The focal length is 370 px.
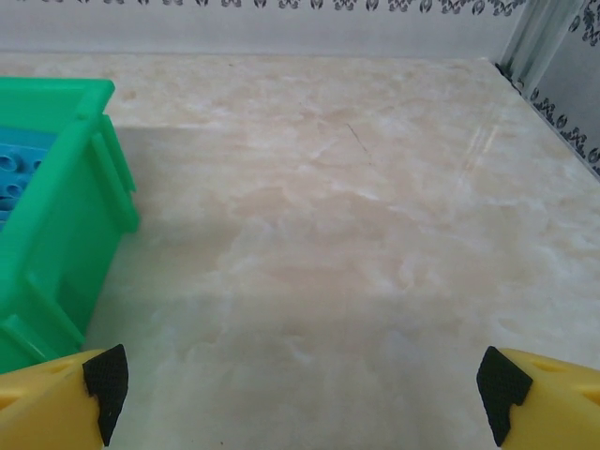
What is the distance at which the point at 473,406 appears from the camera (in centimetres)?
16.5

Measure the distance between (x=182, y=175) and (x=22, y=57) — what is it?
0.254 metres

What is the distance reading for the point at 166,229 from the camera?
0.224 m

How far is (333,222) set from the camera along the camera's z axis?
235mm

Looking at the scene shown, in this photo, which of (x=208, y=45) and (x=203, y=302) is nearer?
(x=203, y=302)

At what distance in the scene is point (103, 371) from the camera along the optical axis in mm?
84

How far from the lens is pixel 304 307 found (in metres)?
0.194

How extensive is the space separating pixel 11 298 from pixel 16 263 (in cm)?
1.1

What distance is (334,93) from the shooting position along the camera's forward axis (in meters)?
0.344

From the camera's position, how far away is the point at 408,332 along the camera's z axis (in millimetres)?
188

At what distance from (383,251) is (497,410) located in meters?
0.139

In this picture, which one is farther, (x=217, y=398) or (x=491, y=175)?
(x=491, y=175)

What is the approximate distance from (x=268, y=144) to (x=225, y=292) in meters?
0.134

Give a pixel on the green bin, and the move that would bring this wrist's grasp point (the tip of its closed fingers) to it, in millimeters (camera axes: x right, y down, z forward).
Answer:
(56, 235), offset (-95, -33, 48)

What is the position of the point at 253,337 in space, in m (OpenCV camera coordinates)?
(-0.023, 0.053, 0.182)

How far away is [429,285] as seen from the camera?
0.207 m

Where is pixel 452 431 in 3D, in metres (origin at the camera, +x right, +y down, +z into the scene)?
(0.066, 0.088, 0.158)

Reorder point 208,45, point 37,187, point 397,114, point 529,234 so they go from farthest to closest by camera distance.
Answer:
1. point 208,45
2. point 397,114
3. point 529,234
4. point 37,187
